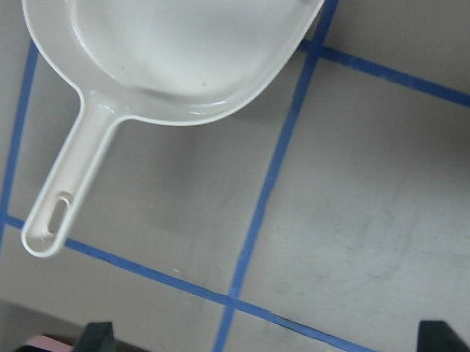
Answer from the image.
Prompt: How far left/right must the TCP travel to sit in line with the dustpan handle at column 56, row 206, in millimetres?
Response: Left by 154 mm.

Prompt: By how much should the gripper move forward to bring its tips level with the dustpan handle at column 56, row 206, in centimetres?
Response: Around 23.9 cm.

